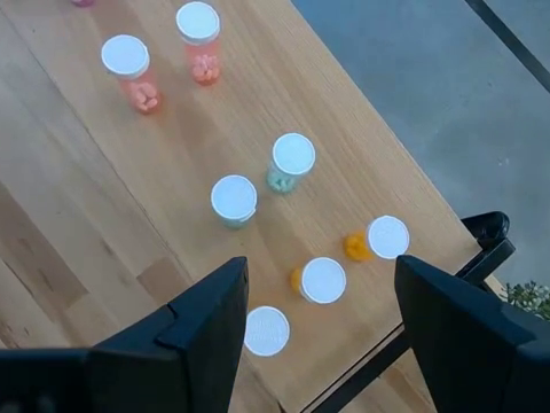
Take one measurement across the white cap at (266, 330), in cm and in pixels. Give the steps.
Actual span: about 2.6 cm
Endpoints: (266, 306), (266, 356)
Span in the image = 356 - 306 = 50 px
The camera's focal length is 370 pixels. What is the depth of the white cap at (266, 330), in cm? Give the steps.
Depth = focal length * actual span / span in the image = 370 * 2.6 / 50 = 19.2 cm
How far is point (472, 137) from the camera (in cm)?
148.5
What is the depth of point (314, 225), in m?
0.282
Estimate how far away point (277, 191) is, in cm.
28.1
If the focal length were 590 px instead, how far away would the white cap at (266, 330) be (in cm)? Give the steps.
Depth = focal length * actual span / span in the image = 590 * 2.6 / 50 = 30.7 cm
